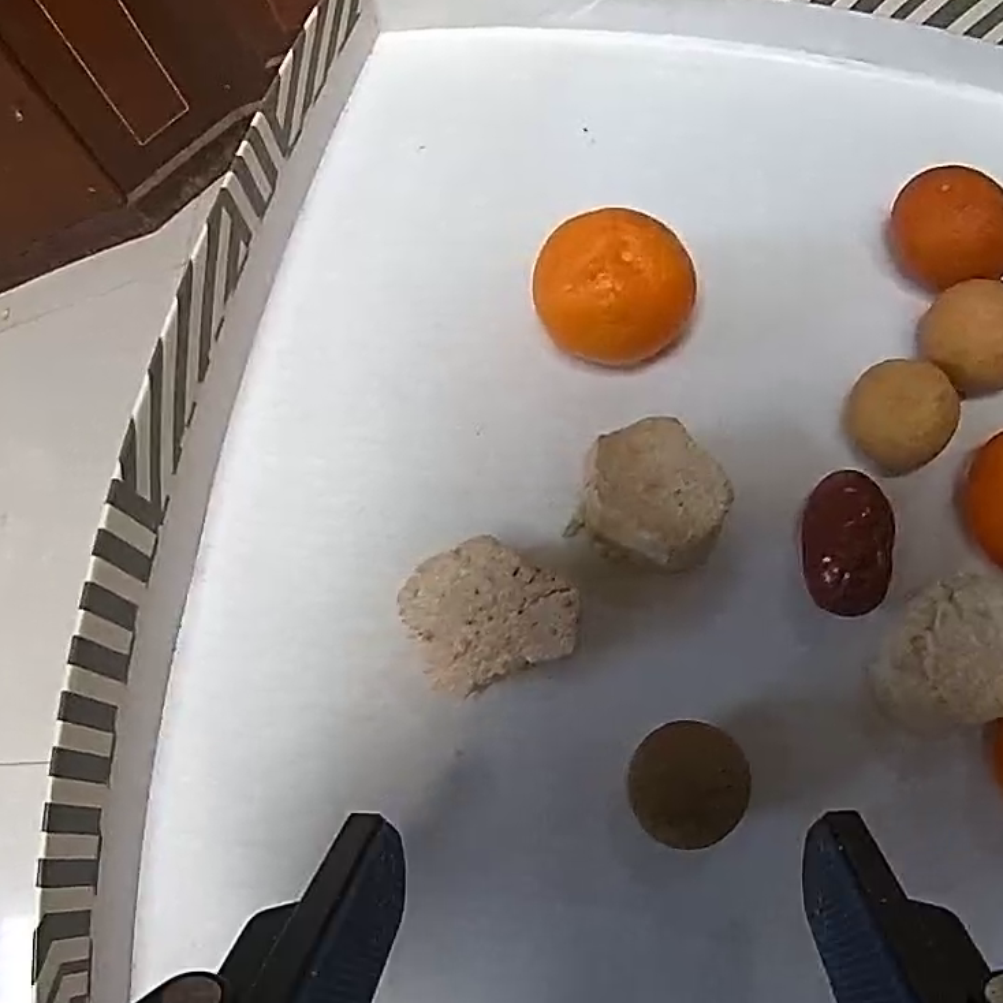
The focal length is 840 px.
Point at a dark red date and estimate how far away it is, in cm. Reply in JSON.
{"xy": [845, 541], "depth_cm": 15.5}
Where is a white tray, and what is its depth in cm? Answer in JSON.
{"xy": [507, 70], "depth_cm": 20.7}
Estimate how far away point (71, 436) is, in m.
1.07
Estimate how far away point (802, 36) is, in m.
0.20
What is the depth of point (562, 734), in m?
0.16
